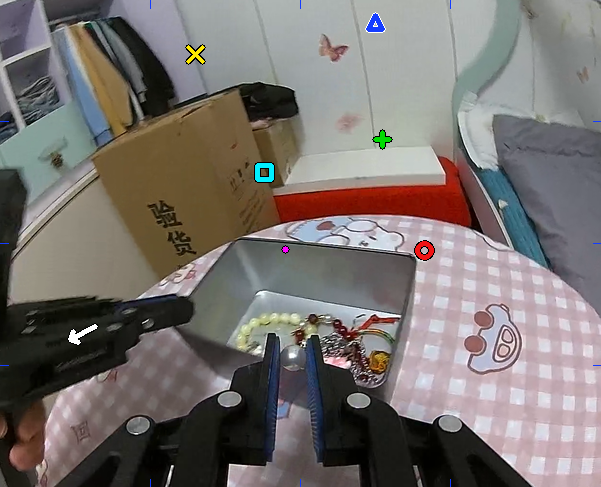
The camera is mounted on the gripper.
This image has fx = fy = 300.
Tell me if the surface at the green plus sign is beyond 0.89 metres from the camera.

Yes

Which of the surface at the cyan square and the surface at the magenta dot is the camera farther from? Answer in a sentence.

When the surface at the cyan square and the surface at the magenta dot are compared by camera distance, the farther is the surface at the cyan square.

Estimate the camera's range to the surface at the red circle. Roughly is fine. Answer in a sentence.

The picture puts the surface at the red circle at a depth of 0.27 metres.

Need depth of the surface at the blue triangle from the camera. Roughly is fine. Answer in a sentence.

In camera coordinates, the surface at the blue triangle has a depth of 0.94 metres.

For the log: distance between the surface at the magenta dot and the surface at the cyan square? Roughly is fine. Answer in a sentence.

The distance of the surface at the magenta dot from the surface at the cyan square is about 0.89 metres.

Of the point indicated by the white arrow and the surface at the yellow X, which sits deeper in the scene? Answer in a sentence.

Looking at the point indicated by the white arrow and the surface at the yellow X, the one further back is the surface at the yellow X.

